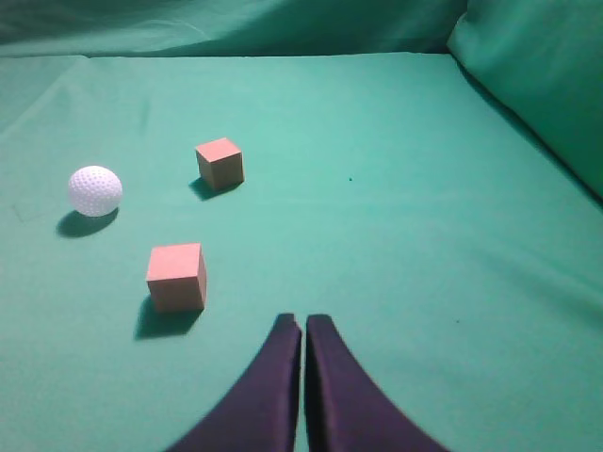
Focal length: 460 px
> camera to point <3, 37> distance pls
71.1 cm
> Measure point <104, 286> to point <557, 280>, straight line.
29.9 cm
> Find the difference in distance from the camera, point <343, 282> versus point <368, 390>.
22.7 cm
